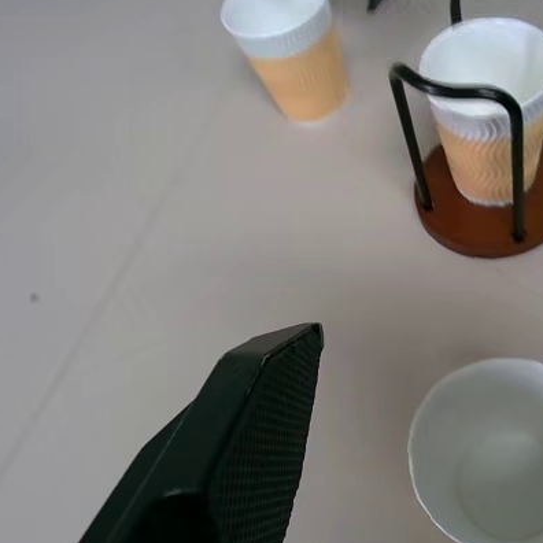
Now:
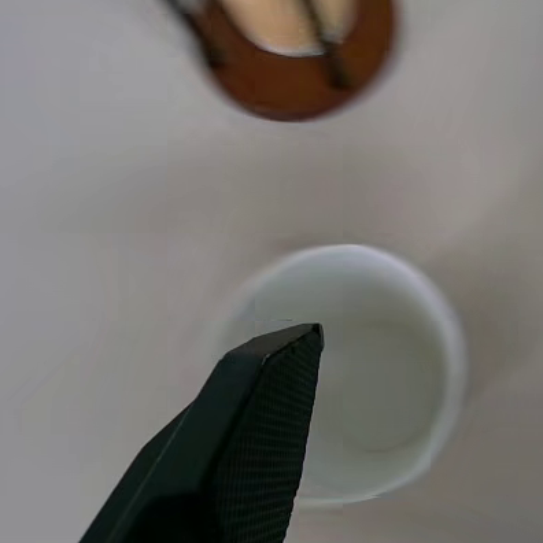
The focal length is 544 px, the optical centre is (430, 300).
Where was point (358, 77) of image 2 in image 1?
[537, 235]
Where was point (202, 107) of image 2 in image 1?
[409, 235]
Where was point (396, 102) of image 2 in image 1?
out of view
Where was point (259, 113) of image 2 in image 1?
[453, 247]
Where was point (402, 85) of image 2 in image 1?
out of view
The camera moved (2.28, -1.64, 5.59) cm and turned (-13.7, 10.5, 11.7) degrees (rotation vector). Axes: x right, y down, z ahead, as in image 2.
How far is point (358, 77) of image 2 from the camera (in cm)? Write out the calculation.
Same point in image 1: (537, 235)
Lens distortion: small
Corrected for the turn = (537, 235) rotated by (13.7, -10.5, -11.7) degrees = (410, 88)
Disparity in x = 410 − 358 = 52 px
Pixels from centre = 410 − 430 = -20 px
Depth = (focal length × move right − pixels from centre × move ahead) / disparity = (544 × 2.28 − (-20) × 5.59) / 52 = (1240.32 − (-111.8)) / 52 = 1352.12 / 52 = 26.0 cm
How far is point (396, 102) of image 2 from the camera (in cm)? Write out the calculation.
Same point in image 1: out of view, so can't triangulate
Estimated depth ≈ 26.9 cm
